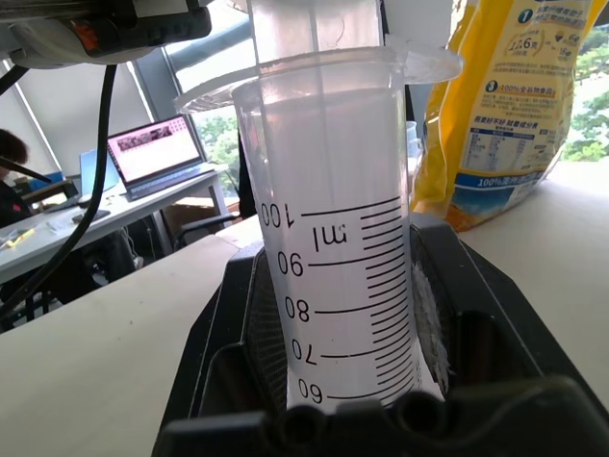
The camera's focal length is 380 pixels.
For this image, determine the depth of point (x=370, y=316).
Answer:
7.7 centimetres
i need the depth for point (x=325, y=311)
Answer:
7.7 centimetres
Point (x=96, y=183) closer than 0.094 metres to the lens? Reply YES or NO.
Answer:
NO
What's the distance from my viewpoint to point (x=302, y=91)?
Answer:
6.9 centimetres
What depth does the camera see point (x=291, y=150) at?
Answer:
7.2 centimetres
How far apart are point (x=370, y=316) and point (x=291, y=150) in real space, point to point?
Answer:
3.7 centimetres
